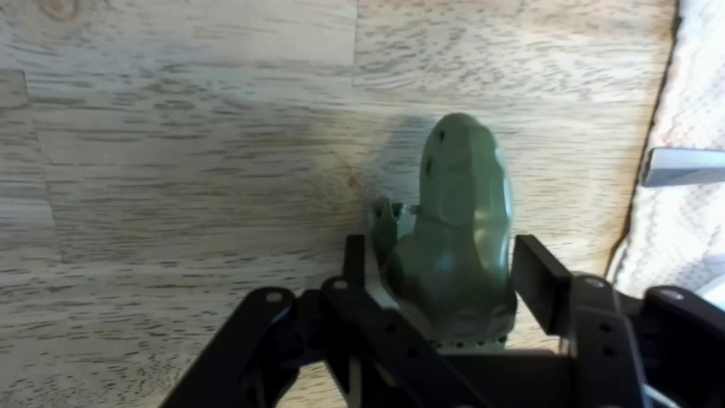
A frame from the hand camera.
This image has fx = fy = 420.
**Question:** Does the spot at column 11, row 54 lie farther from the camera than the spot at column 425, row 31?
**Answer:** No.

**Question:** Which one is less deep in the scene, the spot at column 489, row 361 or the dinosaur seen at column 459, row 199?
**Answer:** The spot at column 489, row 361.

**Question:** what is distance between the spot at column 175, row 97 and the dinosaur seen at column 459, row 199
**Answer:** Roughly 9.7 centimeters.

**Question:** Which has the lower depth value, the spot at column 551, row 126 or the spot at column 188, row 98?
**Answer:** The spot at column 188, row 98.

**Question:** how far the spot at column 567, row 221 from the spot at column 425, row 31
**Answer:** Roughly 11.5 centimeters.

